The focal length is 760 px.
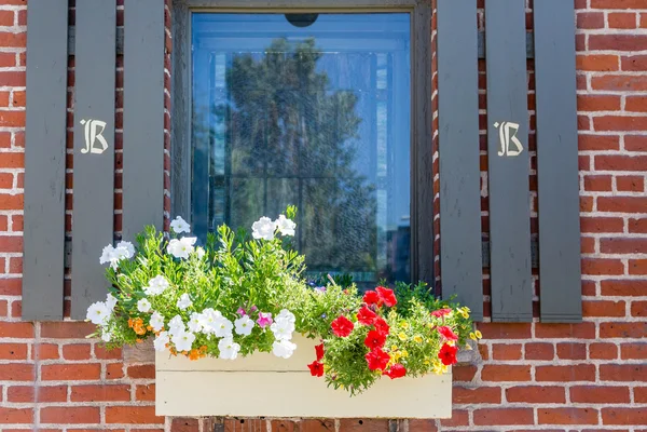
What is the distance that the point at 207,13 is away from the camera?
3.20 meters

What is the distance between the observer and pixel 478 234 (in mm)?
2836

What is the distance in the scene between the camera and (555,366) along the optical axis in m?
2.87

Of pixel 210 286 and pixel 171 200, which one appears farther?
pixel 171 200

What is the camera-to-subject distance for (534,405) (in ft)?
9.40

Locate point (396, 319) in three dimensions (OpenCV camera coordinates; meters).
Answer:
(0.25, 0.35, 2.59)

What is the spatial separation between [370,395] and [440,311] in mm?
386

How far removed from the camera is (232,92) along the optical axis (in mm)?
3189

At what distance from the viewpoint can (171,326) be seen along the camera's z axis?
8.13 feet

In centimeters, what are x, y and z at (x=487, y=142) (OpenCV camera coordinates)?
(62, -28, 288)

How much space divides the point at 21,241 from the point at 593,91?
89.6 inches

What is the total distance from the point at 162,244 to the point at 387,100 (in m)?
1.11

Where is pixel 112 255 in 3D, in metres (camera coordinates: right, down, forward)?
(-0.73, 0.14, 2.64)

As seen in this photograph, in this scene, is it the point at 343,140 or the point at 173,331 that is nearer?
the point at 173,331

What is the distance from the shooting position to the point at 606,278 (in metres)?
2.88

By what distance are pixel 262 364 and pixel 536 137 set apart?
1326 mm

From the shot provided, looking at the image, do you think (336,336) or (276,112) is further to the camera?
(276,112)

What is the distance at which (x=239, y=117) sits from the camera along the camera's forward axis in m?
3.18

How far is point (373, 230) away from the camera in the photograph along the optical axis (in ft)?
10.3

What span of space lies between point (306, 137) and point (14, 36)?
3.97 feet

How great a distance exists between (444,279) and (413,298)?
0.24m
